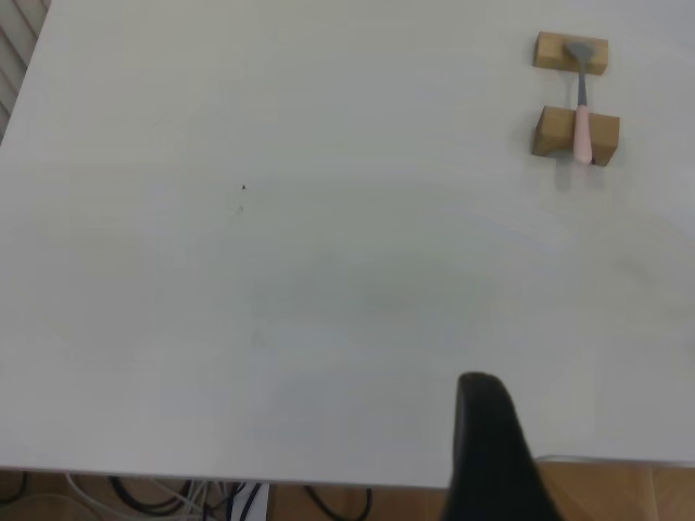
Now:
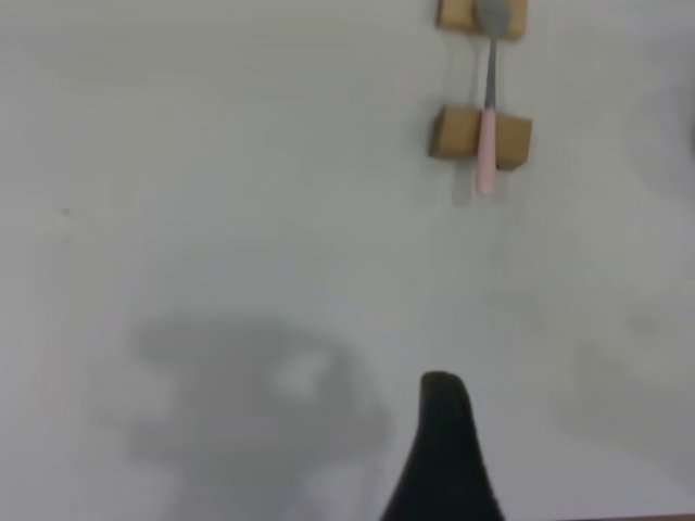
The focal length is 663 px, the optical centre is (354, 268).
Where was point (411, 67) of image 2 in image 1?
[514, 93]
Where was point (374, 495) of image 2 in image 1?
hidden
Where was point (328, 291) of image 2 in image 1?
[448, 253]
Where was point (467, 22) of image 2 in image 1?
[558, 56]
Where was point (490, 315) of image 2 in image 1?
[596, 275]
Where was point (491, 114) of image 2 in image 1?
[584, 109]
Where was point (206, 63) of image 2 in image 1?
[352, 94]
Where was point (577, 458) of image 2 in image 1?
[694, 402]
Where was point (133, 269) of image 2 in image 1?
[289, 233]
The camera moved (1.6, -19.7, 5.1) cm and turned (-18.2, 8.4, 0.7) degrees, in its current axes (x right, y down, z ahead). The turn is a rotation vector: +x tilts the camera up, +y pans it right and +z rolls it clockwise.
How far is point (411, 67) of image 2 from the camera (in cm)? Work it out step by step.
Match in image 1: (514, 93)
Lens distortion: small
Corrected for the turn = (514, 93) rotated by (18.2, -8.4, -0.7) degrees = (425, -156)
Disparity in y = -156 - 67 = -223 px
Pixels from centre = -156 - 268 = -424 px
Depth = (focal length × move down - pixels from centre × move ahead) / disparity = (663 × (-19.7) - (-424) × 5.1) / (-223) = (-13061.1 - (-2162.4)) / (-223) = -10898.7 / (-223) = 48.9 cm
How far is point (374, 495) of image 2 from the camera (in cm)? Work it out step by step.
Match in image 1: hidden, so can't triangulate
Estimated depth ≈ 44.3 cm
